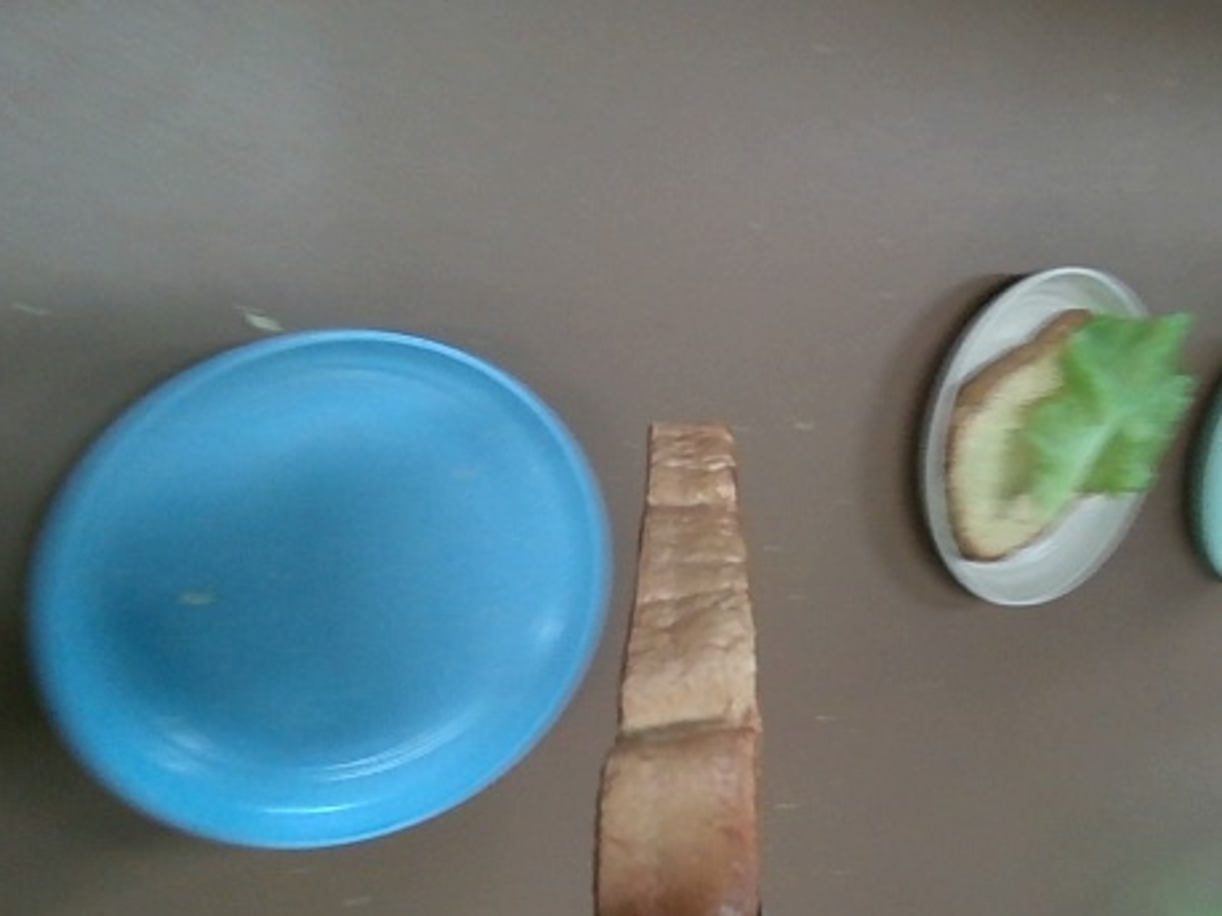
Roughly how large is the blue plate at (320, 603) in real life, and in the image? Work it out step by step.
Physical span ~ 20.3 cm
Edges: (30, 588), (605, 588)
Span in the image = 605 - 30 = 575 px
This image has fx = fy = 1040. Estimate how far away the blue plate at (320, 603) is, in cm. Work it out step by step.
Distance from the camera = focal length * physical span / span in the image = 1040 * 20.3 / 575 = 36.7 cm
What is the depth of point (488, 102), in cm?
39.2
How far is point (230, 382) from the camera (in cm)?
34.4
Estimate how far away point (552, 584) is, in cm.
43.9
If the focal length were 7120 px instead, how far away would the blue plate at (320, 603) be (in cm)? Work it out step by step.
Distance from the camera = focal length * physical span / span in the image = 7120 * 20.3 / 575 = 251.4 cm
